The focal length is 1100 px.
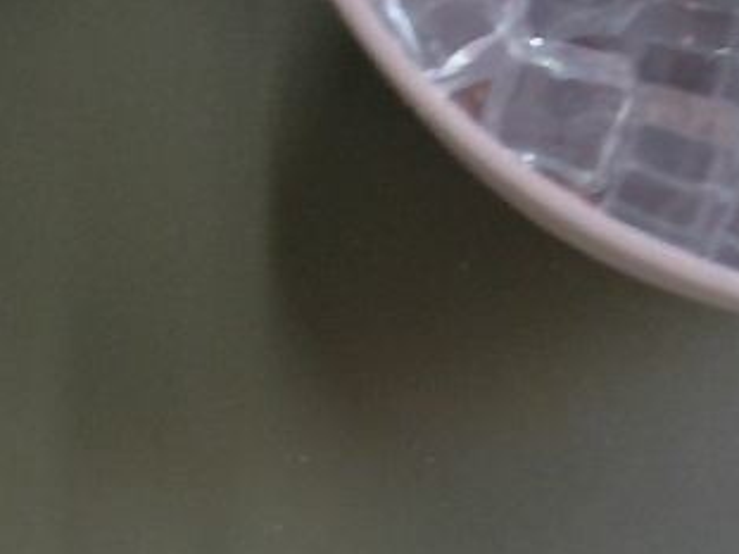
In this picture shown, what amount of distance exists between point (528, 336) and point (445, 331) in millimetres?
20

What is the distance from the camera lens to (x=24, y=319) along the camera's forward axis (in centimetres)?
26.8

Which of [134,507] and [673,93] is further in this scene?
[134,507]

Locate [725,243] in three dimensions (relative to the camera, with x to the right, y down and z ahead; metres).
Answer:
(0.071, -0.007, 0.220)

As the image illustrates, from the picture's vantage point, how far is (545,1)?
0.221 meters

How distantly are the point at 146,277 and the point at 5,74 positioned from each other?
0.206 feet

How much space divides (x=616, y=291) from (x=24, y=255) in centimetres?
14.3

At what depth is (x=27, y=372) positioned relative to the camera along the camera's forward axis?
26.6 cm

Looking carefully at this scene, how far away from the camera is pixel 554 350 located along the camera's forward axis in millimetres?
259

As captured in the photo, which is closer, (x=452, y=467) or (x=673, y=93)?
(x=673, y=93)

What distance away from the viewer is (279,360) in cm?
26.3

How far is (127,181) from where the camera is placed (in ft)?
0.894

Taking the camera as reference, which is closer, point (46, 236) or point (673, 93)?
point (673, 93)

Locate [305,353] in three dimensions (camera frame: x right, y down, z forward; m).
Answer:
(-0.015, 0.018, 0.263)

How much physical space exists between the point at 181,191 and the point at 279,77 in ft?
0.121

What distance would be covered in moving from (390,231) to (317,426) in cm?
5.0

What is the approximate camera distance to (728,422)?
0.255 m

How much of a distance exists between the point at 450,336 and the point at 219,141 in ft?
0.243

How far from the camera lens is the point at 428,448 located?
257mm

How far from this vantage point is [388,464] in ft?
0.842

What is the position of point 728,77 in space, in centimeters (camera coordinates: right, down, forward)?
(7.1, -3.9, 22.0)
